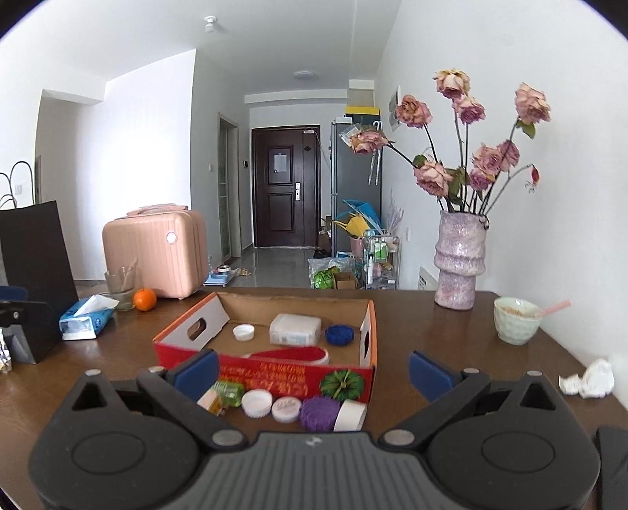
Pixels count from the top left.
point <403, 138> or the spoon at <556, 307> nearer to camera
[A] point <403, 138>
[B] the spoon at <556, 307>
[B] the spoon at <556, 307>
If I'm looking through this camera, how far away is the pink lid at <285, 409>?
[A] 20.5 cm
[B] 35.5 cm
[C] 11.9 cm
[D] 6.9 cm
[B] 35.5 cm
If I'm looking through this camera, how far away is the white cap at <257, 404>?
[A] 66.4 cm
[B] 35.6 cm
[B] 35.6 cm
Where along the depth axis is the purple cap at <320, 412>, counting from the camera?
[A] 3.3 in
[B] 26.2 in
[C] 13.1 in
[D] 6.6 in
[C] 13.1 in
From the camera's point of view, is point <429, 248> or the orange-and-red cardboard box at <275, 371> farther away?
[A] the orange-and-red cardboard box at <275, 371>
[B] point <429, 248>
[B] point <429, 248>
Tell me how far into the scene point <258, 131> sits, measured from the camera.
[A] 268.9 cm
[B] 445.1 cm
[B] 445.1 cm
